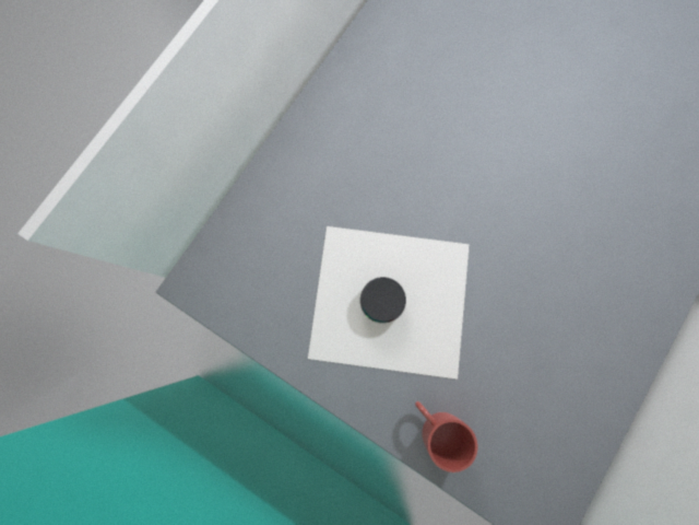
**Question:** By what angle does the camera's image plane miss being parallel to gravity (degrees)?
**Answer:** 81°

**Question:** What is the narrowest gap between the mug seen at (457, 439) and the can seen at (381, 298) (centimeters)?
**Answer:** 14.4cm

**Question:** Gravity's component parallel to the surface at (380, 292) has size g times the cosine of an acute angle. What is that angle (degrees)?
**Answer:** 90°

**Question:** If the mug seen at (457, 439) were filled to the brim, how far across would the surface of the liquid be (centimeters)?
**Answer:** 7.3cm

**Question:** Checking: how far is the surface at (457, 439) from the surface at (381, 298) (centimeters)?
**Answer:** 28.8cm

